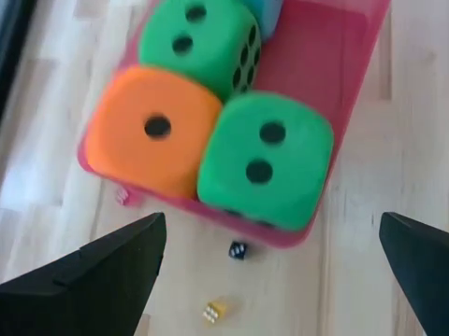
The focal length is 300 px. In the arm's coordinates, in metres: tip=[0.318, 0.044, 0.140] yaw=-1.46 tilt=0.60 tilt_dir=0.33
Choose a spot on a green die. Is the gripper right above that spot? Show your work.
Green die: at (264, 160)
Going straight down, the gripper lands at: (284, 232)
Offset right in the image ≈ -0.011 m
Offset up in the image ≈ 0.045 m
Image right, in the arm's axes = (cos(yaw), sin(yaw)) = (cos(-1.46), sin(-1.46)) = (0.111, -0.994)
Image up, in the arm's axes = (-sin(yaw), cos(yaw)) = (0.994, 0.111)
Move = offset right · image right + offset up · image up = -0.011 · (0.111, -0.994) + 0.045 · (0.994, 0.111) = (0.044, 0.016) m
Target = tip + move = (0.318, 0.044) + (0.044, 0.016) = (0.362, 0.060) m
Length of the move = √(0.044² + 0.016²) = 0.047 m
Lined up (within 0.02 m)? 0.047 ≥ 0.02, so no
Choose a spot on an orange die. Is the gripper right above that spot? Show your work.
Orange die: at (156, 131)
Going straight down, the gripper lands at: (284, 232)
Offset right in the image ≈ -0.082 m
Offset up in the image ≈ 0.067 m
Image right, in the arm's axes = (cos(yaw), sin(yaw)) = (cos(-1.46), sin(-1.46)) = (0.111, -0.994)
Image up, in the arm's axes = (-sin(yaw), cos(yaw)) = (0.994, 0.111)
Move = offset right · image right + offset up · image up = -0.082 · (0.111, -0.994) + 0.067 · (0.994, 0.111) = (0.057, 0.089) m
Target = tip + move = (0.318, 0.044) + (0.057, 0.089) = (0.375, 0.133) m
Length of the move = √(0.057² + 0.089²) = 0.106 m
Lined up (within 0.02 m)? 0.106 ≥ 0.02, so no
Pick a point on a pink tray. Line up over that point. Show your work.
Pink tray: at (356, 56)
Going straight down, the gripper lands at: (284, 232)
Offset right in the image ≈ 0.072 m
Offset up in the image ≈ 0.165 m
Image right, in the arm's axes = (cos(yaw), sin(yaw)) = (cos(-1.46), sin(-1.46)) = (0.111, -0.994)
Image up, in the arm's axes = (-sin(yaw), cos(yaw)) = (0.994, 0.111)
Move = offset right · image right + offset up · image up = 0.072 · (0.111, -0.994) + 0.165 · (0.994, 0.111) = (0.172, -0.053) m
Target = tip + move = (0.318, 0.044) + (0.172, -0.053) = (0.490, -0.009) m
Length of the move = √(0.172² + (-0.053)²) = 0.180 m
Lined up before moving (within 0.02 m)? 0.180 ≥ 0.02, so no
